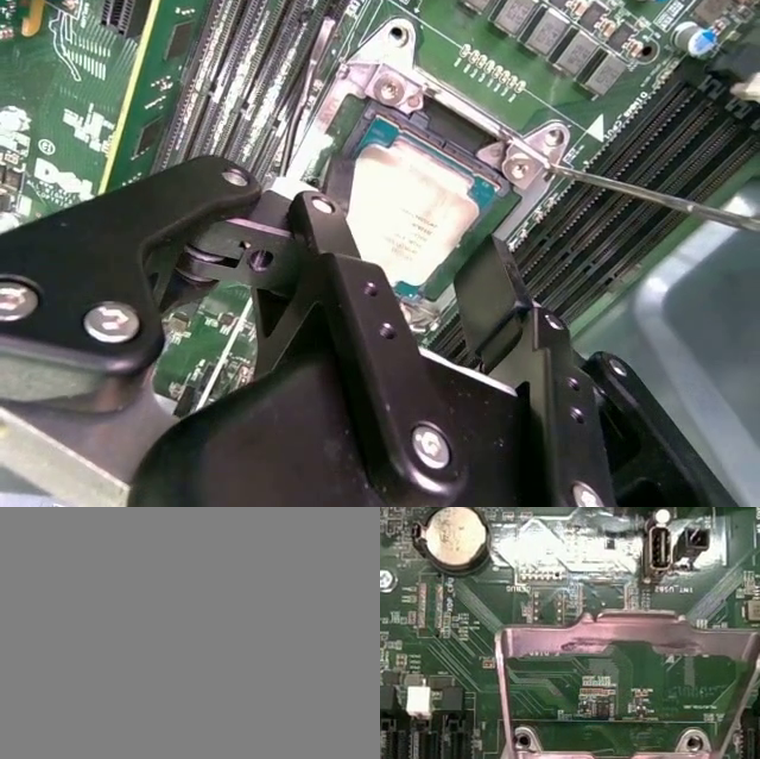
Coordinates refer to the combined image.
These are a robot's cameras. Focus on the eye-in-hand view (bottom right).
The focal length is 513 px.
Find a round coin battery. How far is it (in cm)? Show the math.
Pixel: (452, 534)
Edges: (435, 513), (477, 571)
Size in pixels = √((477 − 435)² + (571 − 513)²) = 72 px
True size ≈ 2.3 cm
Distance from the camera = focal length × true size ÷ size in pixels = 513 × 2.3 ÷ 72 = 16.4 cm
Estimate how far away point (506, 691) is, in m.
0.17
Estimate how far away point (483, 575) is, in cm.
17.0
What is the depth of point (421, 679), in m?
0.17
